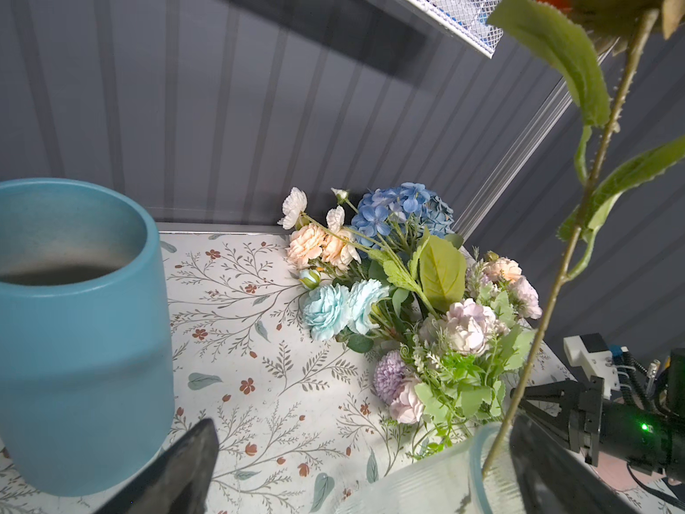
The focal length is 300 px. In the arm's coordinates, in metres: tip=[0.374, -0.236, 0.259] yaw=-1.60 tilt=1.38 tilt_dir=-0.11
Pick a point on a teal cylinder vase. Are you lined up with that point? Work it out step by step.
Teal cylinder vase: at (55, 305)
Spot straight below the gripper: below the picture
Offset right in the picture ≈ -0.113 m
Offset up in the picture ≈ 0.038 m
Picture right, in the arm's axes = (cos(yaw), sin(yaw)) = (cos(-1.60), sin(-1.60)) = (-0.029, -1.000)
Picture up, in the arm's axes = (-sin(yaw), cos(yaw)) = (1.000, -0.029)
Move = offset right × picture right + offset up × picture up = -0.113 × (-0.029, -1.000) + 0.038 × (1.000, -0.029) = (0.041, 0.112) m
New position = tip + move = (0.374, -0.236) + (0.041, 0.112) = (0.415, -0.124) m
Length of the move = √(0.041² + 0.112²) = 0.119 m
Lined up (within 0.02 m)? 0.119 ≥ 0.02, so no
